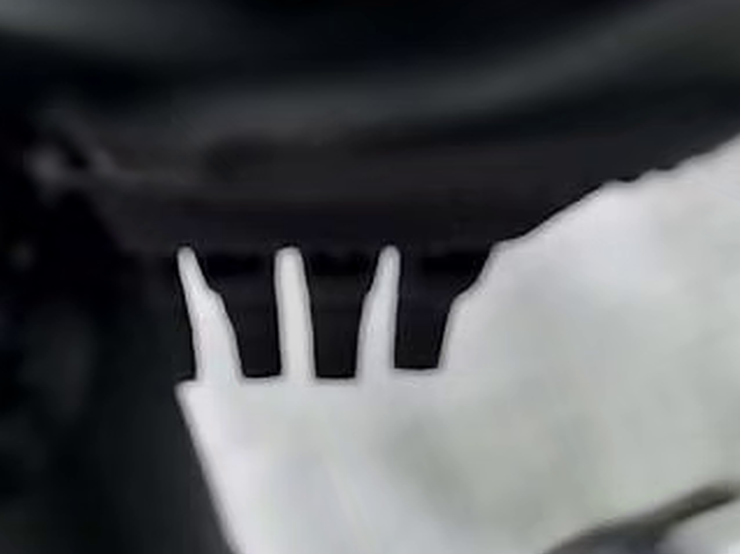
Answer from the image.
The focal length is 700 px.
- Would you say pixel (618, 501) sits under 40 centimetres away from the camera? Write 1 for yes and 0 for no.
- 0
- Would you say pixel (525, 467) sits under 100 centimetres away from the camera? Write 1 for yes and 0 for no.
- 1
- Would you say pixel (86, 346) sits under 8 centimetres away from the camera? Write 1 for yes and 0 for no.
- 1
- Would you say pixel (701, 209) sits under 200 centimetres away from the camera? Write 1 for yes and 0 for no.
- 1
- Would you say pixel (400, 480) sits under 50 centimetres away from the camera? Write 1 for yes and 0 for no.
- 0
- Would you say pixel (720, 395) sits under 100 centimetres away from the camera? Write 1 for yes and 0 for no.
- 1
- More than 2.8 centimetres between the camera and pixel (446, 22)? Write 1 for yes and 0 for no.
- 1
